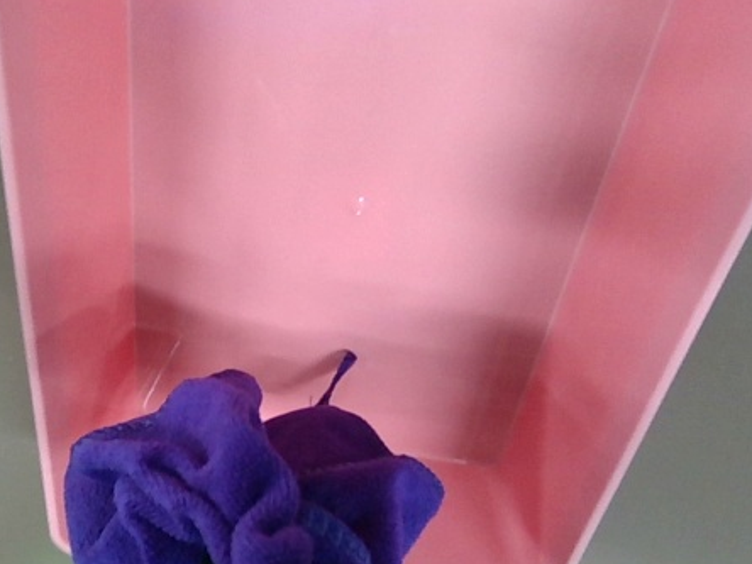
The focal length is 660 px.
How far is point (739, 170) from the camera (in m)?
0.211
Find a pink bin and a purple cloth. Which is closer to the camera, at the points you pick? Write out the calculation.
Pink bin: pixel (478, 160), depth ~ 29.9 cm
Purple cloth: pixel (298, 497), depth ~ 14.4 cm
Depths: 14.4 < 29.9
Closer to the camera: purple cloth
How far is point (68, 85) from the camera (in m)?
0.240
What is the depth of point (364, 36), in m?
0.276
